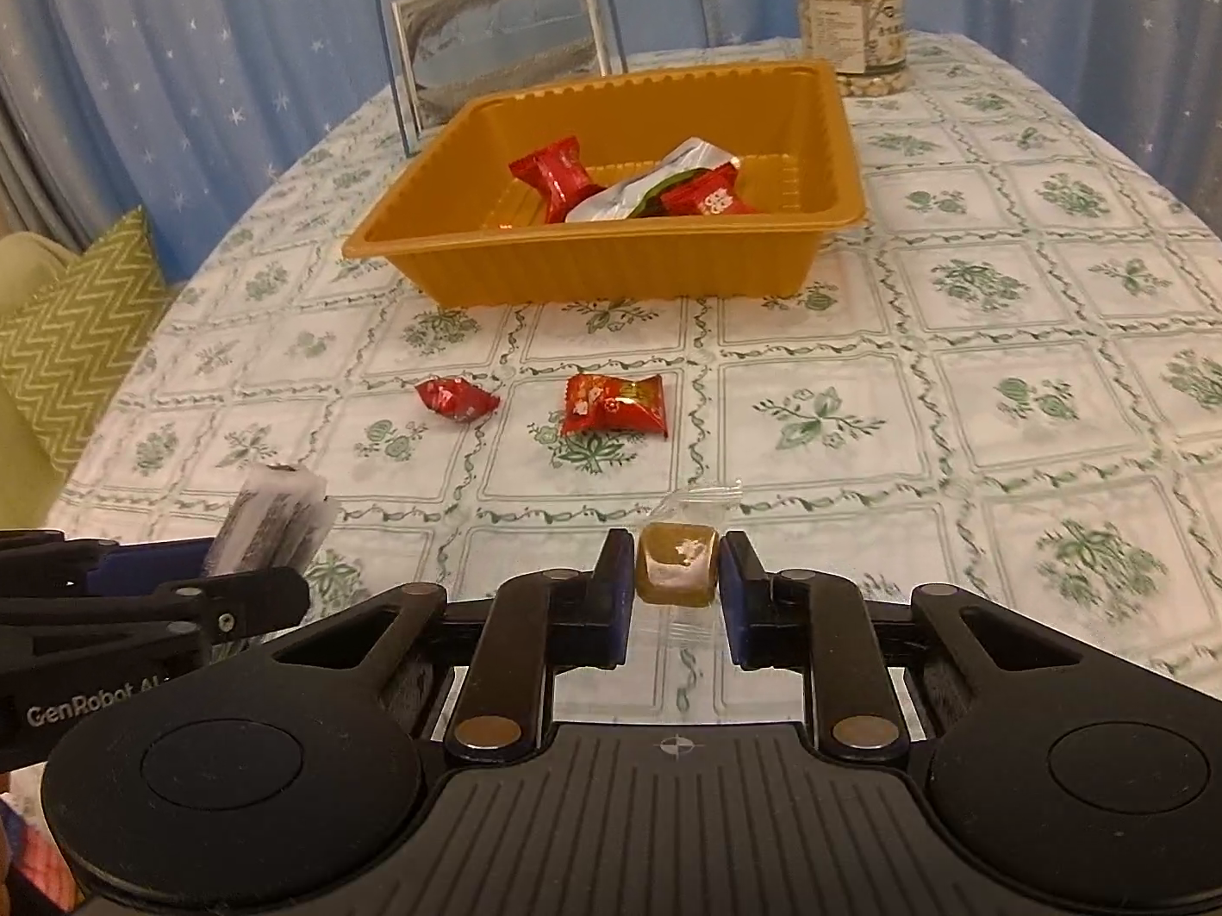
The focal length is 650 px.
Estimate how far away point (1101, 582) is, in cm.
18.5
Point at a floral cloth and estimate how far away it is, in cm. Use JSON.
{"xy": [1024, 389], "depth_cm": 25.7}
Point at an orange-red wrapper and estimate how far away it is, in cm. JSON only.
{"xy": [598, 400], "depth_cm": 26.5}
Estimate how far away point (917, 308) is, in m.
0.306
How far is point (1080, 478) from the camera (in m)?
0.218
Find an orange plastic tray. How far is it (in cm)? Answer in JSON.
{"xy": [459, 260], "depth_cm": 31.8}
